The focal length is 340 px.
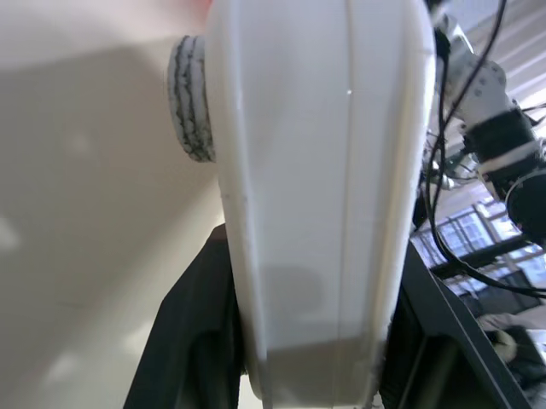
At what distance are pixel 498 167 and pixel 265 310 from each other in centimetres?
36.9

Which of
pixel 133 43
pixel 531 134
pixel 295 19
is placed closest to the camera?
pixel 295 19

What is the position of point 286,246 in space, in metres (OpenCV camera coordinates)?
(0.002, 0.007, 0.057)

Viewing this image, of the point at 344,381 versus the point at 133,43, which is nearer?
the point at 344,381

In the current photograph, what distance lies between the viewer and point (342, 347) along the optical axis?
6.3 cm

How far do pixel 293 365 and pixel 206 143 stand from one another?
0.05m

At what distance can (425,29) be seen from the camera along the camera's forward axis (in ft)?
0.18

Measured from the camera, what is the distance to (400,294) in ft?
0.21

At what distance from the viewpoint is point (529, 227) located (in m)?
0.33

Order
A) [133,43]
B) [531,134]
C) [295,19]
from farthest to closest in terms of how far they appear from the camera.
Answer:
[531,134] > [133,43] > [295,19]

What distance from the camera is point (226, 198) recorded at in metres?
0.06

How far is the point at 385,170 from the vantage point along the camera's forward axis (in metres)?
0.06

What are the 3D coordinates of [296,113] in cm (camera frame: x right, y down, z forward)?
(0.4, -1.5, 5.4)

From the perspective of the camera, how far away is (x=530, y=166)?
328 mm

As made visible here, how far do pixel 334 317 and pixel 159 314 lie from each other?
32 millimetres

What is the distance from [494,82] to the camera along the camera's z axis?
1.071 feet

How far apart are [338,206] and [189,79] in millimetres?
34

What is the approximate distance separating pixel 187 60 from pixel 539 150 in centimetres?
38.8

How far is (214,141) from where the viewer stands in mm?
56

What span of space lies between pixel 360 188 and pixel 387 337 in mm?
29

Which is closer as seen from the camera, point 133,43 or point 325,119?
point 325,119

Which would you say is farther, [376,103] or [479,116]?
[479,116]

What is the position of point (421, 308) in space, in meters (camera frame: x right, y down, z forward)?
(0.027, 0.018, 0.060)
